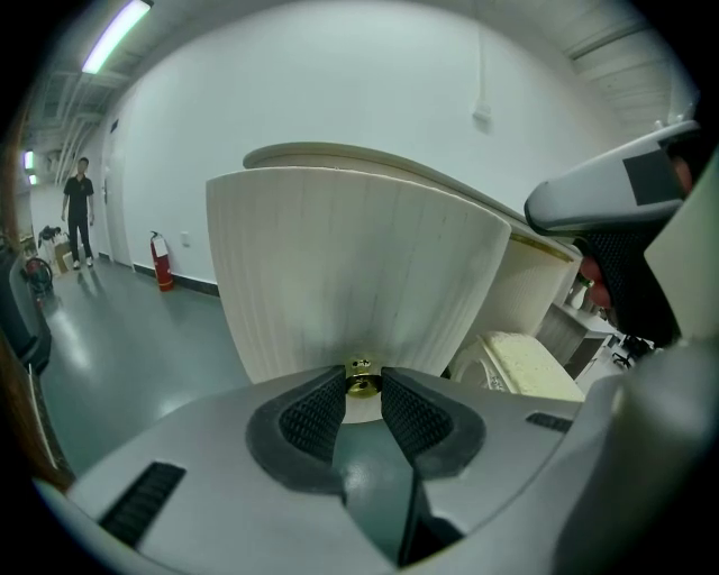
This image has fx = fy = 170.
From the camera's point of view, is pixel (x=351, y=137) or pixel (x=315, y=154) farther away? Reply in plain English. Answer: That would be pixel (x=351, y=137).
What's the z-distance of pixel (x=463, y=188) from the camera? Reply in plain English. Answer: 9.2 inches from the camera.
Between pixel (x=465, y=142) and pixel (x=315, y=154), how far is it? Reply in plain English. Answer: It comes to 35.0 inches.
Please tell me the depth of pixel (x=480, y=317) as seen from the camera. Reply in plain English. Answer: I'd estimate 23.4 inches.
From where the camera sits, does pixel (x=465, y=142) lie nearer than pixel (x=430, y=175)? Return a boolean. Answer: False
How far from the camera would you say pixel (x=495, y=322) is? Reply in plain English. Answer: Somewhere near 21.3 inches.
